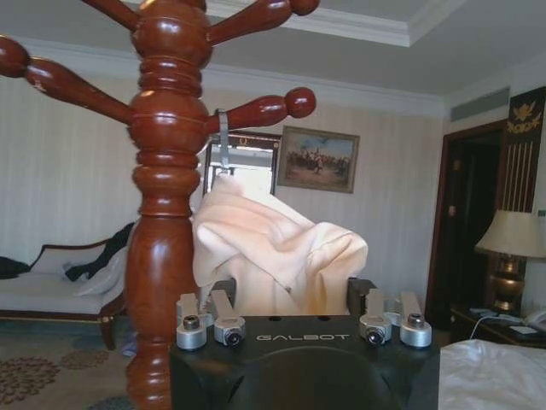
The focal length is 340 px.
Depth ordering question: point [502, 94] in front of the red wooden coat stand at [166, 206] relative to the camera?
nope

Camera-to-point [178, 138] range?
0.34 m

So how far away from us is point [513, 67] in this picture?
2.76 m

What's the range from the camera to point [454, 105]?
3.51 m

